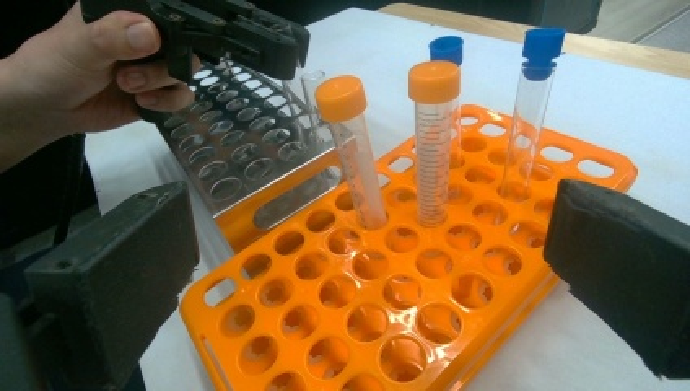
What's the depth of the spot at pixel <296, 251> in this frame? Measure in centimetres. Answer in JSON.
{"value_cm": 20.8}
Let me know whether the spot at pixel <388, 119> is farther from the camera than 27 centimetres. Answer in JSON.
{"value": true}
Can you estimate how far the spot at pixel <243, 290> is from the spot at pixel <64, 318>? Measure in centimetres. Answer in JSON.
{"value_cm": 13.4}
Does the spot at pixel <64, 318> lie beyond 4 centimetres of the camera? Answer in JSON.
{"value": true}
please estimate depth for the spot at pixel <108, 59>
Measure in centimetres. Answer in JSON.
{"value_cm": 21.3}
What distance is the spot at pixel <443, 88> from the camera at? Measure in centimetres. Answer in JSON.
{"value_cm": 14.1}
